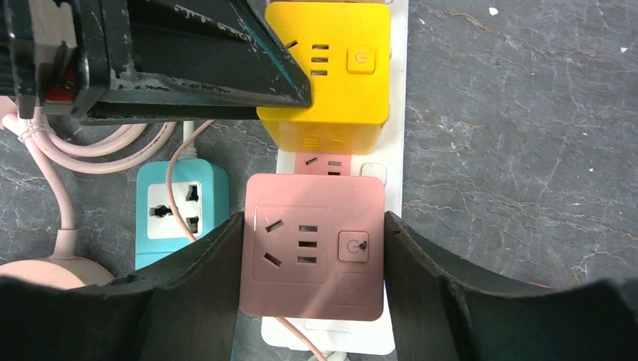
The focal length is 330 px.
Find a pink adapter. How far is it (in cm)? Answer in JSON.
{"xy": [313, 225], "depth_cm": 13.3}
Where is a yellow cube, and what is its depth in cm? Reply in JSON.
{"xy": [333, 34], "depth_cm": 14.8}
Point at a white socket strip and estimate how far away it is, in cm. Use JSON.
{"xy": [346, 336], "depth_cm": 19.5}
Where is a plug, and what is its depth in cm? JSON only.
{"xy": [200, 180], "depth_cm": 19.9}
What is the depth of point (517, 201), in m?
0.223
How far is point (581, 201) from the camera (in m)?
0.222
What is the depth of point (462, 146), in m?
0.230
